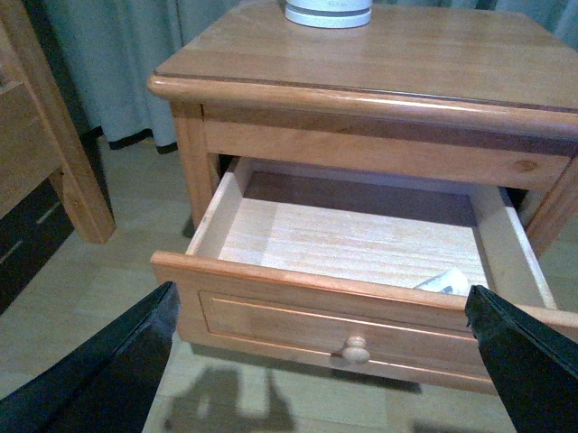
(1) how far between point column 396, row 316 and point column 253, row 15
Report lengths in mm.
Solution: about 521 millimetres
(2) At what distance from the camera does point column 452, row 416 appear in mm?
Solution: about 582 millimetres
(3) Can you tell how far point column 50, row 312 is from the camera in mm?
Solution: about 708 millimetres
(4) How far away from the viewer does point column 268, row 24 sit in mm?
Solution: about 542 millimetres
